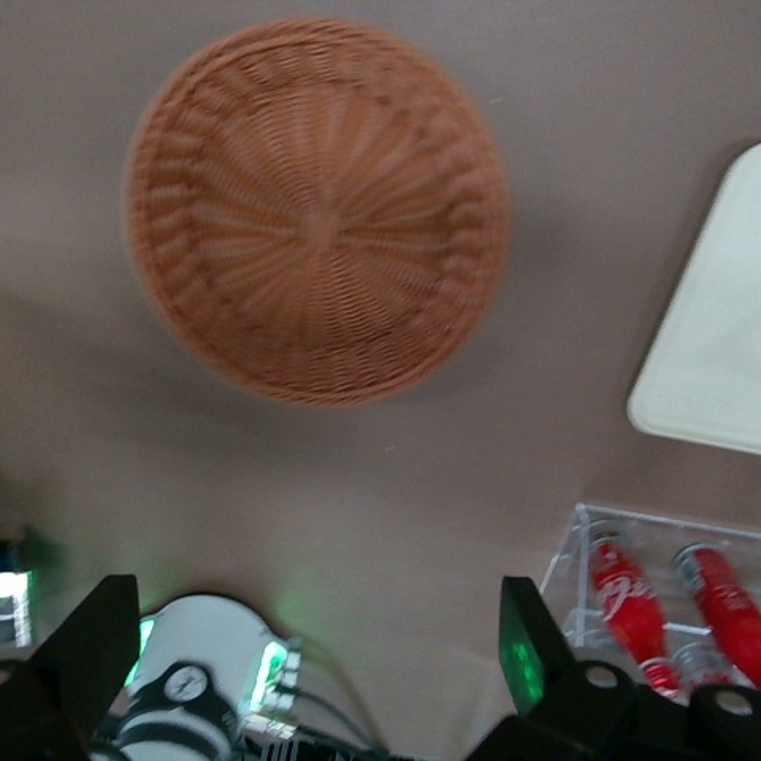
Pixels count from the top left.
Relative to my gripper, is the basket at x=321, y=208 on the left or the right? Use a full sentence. Compared with the jaws, the basket at x=321, y=208 is off to the left.
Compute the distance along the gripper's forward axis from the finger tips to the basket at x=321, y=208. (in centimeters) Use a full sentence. Looking down the gripper's axis, the fingertips are behind the basket at x=321, y=208 by 37.1 cm.
